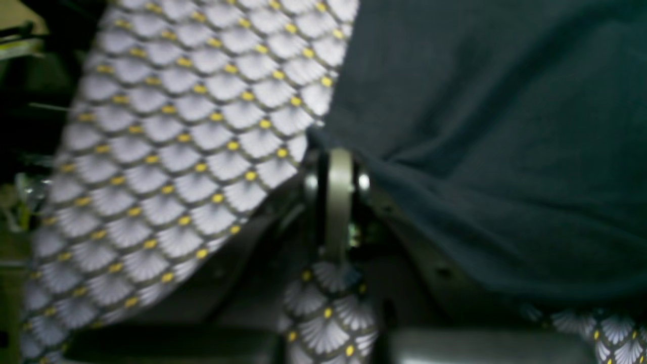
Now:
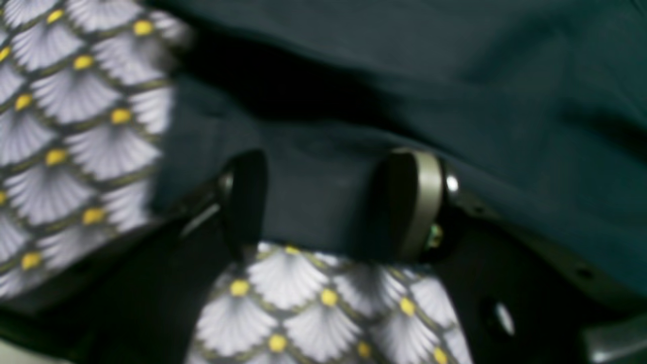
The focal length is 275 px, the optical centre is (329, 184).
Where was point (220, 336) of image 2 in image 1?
hidden
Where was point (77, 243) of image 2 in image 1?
[269, 170]
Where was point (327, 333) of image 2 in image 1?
hidden
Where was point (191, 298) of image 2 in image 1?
on the gripper
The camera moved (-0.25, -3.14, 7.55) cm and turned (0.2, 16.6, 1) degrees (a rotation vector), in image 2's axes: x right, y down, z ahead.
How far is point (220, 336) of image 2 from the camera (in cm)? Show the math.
Same point in image 1: hidden, so can't triangulate
Depth: about 10.9 cm
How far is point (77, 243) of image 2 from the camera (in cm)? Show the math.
Same point in image 1: (269, 170)
Lens distortion: small
Corrected for the turn = (269, 170) rotated by (-0.2, -16.6, -1) degrees = (177, 171)
Disparity in x = 177 - 77 = 100 px
Pixels from centre = 177 - 329 = -152 px
Depth = (focal length * move right - pixels from centre * move ahead) / disparity = (275 * (-0.25) - (-152) * 7.55) / 100 = (-68.75 - (-1147.6)) / 100 = 1078.85 / 100 = 10.8 cm
